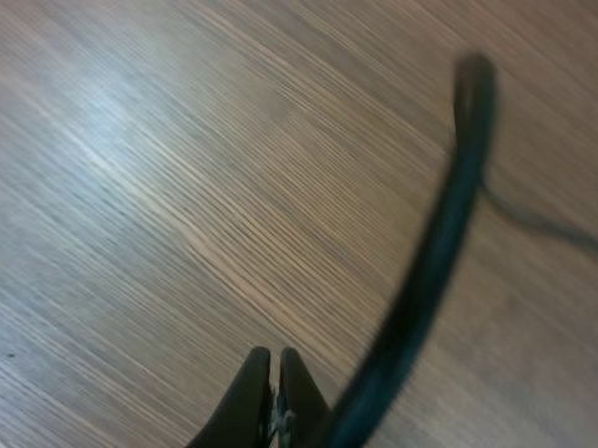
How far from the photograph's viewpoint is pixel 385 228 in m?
0.232

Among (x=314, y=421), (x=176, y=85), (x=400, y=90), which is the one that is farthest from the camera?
(x=400, y=90)

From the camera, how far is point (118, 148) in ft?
0.687

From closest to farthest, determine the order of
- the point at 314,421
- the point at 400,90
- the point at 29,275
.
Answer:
the point at 314,421, the point at 29,275, the point at 400,90

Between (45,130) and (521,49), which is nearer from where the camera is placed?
(45,130)

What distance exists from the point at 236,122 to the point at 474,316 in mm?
175

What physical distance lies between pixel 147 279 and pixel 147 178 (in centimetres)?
5.3

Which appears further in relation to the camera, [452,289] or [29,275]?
[452,289]

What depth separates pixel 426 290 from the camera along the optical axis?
0.232 m

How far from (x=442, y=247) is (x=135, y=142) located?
18.2cm

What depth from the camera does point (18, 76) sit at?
0.204m

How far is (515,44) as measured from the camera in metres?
0.264

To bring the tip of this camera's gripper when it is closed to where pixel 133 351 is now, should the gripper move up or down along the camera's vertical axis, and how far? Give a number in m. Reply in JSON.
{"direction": "down", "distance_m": 0.030}

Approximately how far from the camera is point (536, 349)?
24.0cm

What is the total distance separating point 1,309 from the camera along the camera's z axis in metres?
0.189

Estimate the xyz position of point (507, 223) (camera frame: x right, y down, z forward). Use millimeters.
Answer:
(125, 0, 247)

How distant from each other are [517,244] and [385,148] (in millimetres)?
98

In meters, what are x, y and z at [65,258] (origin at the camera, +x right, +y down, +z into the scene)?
(-0.118, 0.017, 0.198)

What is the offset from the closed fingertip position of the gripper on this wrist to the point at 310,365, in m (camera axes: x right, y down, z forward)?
(0.012, 0.041, 0.120)

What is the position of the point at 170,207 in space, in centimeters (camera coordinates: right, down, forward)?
(-6.8, -0.9, 21.1)

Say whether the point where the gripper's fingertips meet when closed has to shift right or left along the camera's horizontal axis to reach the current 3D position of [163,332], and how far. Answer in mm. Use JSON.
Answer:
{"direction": "left", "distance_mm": 63}

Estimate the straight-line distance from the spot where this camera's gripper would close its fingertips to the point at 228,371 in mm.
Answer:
123

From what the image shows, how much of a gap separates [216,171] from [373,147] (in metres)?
0.091

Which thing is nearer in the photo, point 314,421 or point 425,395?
point 314,421

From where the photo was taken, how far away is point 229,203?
0.217 meters

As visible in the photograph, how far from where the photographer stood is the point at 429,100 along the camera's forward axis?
0.248 metres

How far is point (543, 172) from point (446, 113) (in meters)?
0.072
